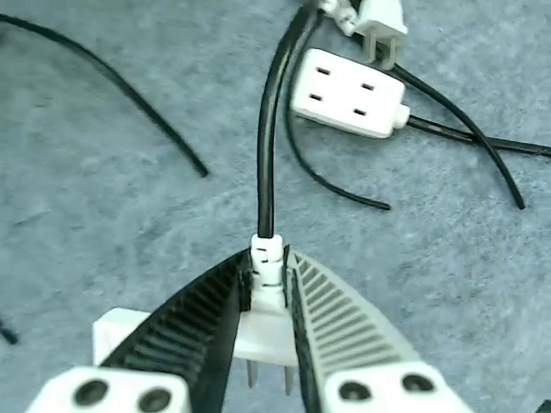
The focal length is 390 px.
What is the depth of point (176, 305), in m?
0.099
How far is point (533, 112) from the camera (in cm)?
20.5
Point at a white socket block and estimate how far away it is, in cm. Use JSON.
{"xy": [349, 93], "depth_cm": 18.2}
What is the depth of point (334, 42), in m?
0.197
